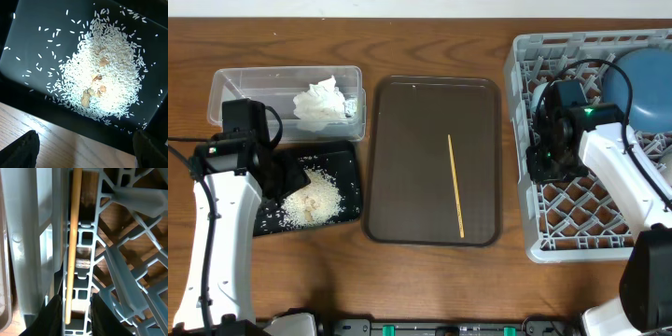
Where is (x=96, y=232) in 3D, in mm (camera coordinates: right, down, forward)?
(12, -19, 146)

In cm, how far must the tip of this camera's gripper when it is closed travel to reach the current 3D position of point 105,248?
7.0

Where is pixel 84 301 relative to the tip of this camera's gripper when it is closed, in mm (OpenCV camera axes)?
(8, 25, 89)

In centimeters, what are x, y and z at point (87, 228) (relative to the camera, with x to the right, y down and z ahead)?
(0.4, -2.2, 14.4)

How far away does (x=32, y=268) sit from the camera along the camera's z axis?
0.208 ft

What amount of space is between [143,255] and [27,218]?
14.5 centimetres

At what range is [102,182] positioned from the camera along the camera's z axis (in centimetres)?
13.1

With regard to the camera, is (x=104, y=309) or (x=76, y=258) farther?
(x=76, y=258)

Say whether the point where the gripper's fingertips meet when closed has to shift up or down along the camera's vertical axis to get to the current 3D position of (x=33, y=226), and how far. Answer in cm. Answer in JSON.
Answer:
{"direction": "up", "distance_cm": 4.4}

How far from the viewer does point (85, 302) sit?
0.606 feet

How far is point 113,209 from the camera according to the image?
0.487 feet

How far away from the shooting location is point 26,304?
0.069m

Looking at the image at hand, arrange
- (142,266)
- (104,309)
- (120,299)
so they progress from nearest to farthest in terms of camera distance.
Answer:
(104,309) < (120,299) < (142,266)

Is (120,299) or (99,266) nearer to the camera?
(120,299)

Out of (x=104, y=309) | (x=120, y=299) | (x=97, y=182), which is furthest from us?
(x=97, y=182)

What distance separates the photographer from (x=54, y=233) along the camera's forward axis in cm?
9.6

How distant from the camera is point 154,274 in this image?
0.597 ft

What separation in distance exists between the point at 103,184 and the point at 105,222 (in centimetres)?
3.6

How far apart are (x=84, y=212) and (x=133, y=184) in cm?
4.9

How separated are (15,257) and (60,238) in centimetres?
5.2

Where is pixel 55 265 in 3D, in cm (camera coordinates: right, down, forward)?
(-2.0, 0.9, 10.6)

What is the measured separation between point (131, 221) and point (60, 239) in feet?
0.263

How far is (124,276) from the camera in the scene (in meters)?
0.106

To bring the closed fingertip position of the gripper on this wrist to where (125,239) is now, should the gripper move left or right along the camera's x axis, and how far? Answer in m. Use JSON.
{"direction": "right", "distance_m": 0.046}

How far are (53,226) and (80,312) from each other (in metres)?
0.143

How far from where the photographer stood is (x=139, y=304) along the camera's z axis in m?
0.082

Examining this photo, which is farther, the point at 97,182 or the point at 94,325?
the point at 97,182
